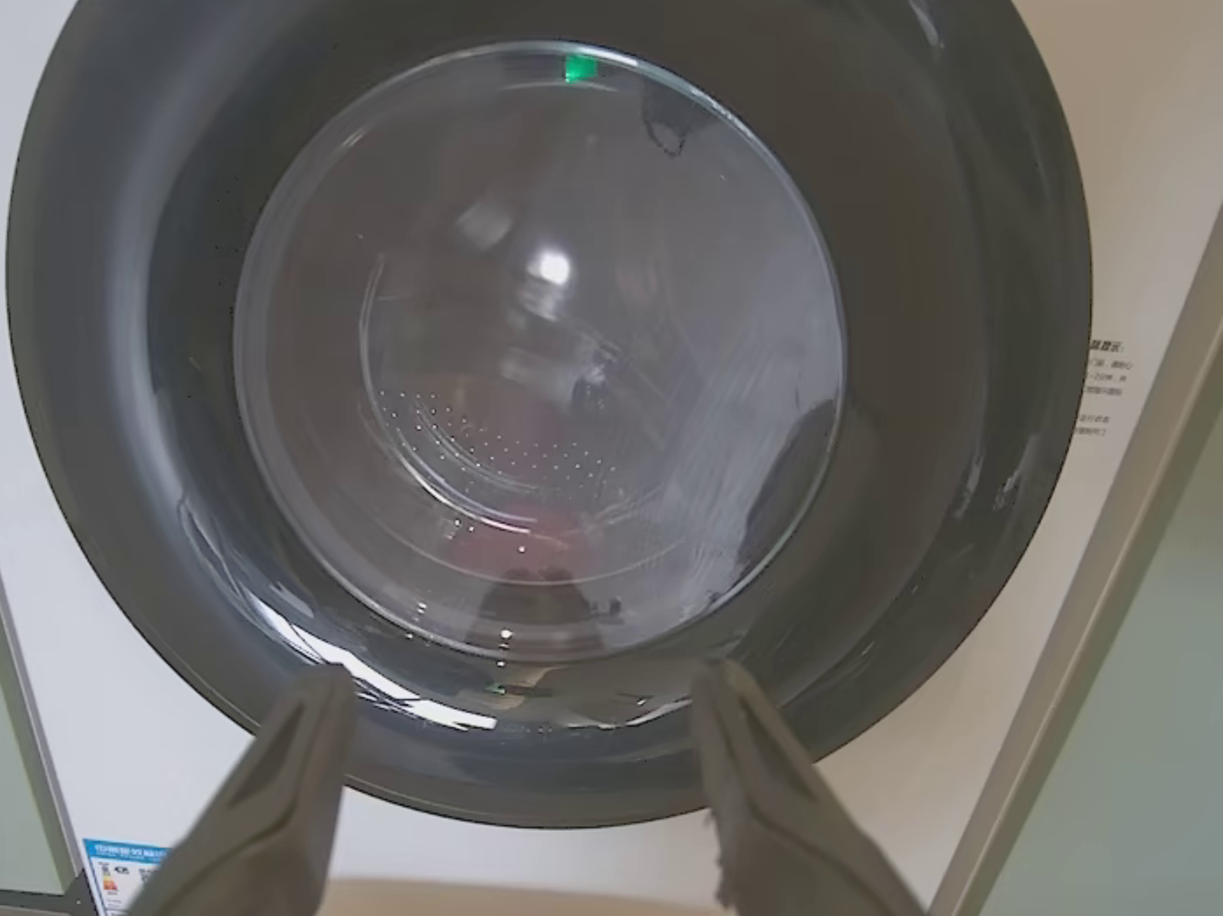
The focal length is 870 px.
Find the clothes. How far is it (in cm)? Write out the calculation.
Pixel: (501, 543)
Endpoints: (448, 541), (598, 546)
Size in the image = √((598 - 448)² + (546 - 541)²) = 150 px
True size ≈ 8.6 cm
Distance from the camera = focal length · true size / size in the image = 870 · 8.6 / 150 = 49.9 cm
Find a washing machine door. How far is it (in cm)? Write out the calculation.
Pixel: (554, 345)
Endpoints: (25, 402), (1076, 402)
Size in the image = 1076 - 25 = 1051 px
True size ≈ 47.8 cm
Distance from the camera = focal length · true size / size in the image = 870 · 47.8 / 1051 = 39.6 cm
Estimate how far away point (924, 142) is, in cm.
35.0
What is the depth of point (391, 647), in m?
0.501
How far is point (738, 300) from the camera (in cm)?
40.8
